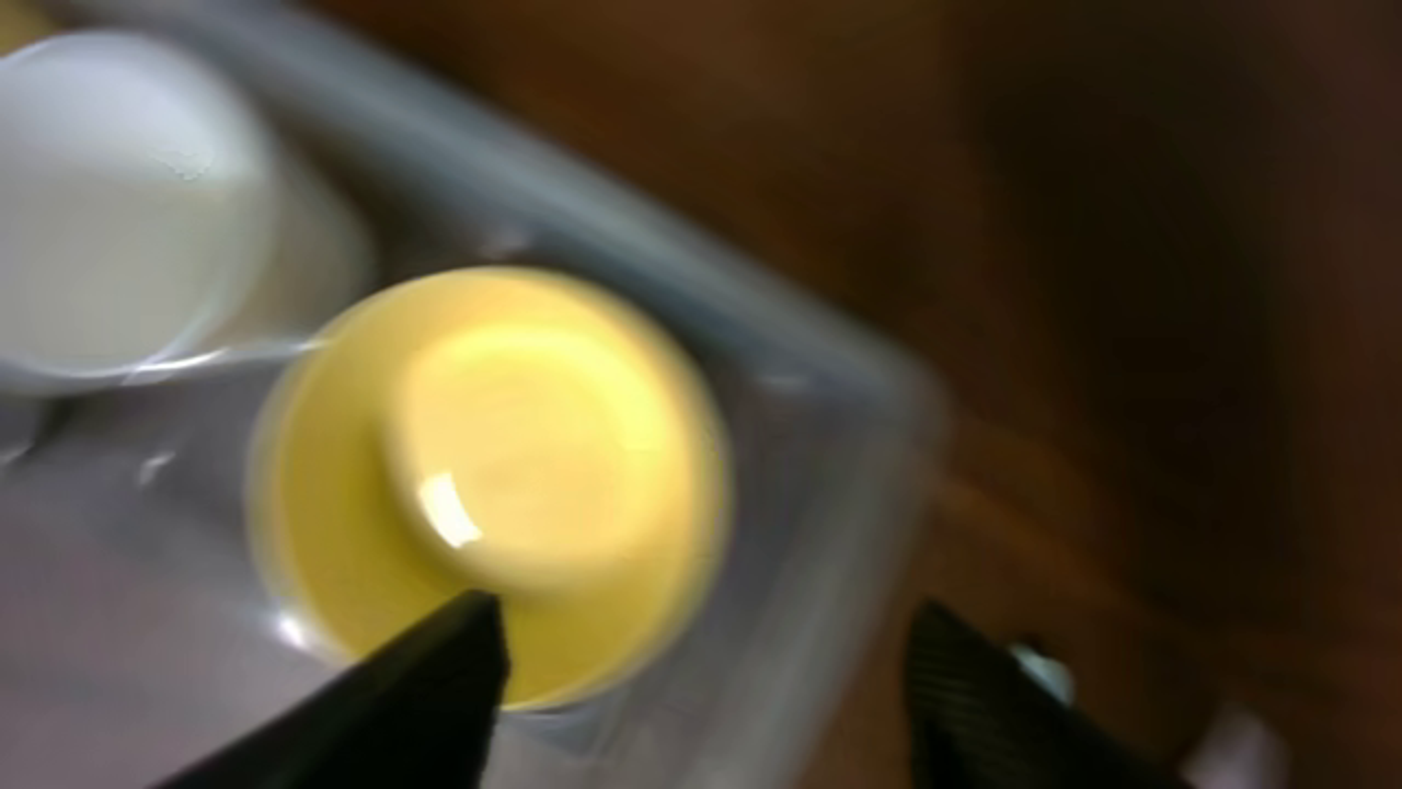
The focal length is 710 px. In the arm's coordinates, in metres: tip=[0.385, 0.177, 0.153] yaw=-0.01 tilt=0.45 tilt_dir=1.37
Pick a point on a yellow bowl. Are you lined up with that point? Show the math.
Yellow bowl: pixel (489, 456)
Spot straight below the gripper: (661, 515)
Offset right in the image ~ -0.053 m
Offset up in the image ~ 0.014 m
Image right, in the arm's axes = (cos(yaw), sin(yaw)) = (cos(-0.01), sin(-0.01)) = (1.000, -0.010)
Image up, in the arm's axes = (-sin(yaw), cos(yaw)) = (0.010, 1.000)
Move = offset right * image right + offset up * image up = -0.053 * (1.000, -0.010) + 0.014 * (0.010, 1.000) = (-0.053, 0.015) m
Goal = tip + move = (0.385, 0.177) + (-0.053, 0.015) = (0.332, 0.192) m
Distance to move = sqrt((-0.053)**2 + 0.015**2) = 0.055 m
Lined up (within 0.02 m)? 0.055 >= 0.02, so no
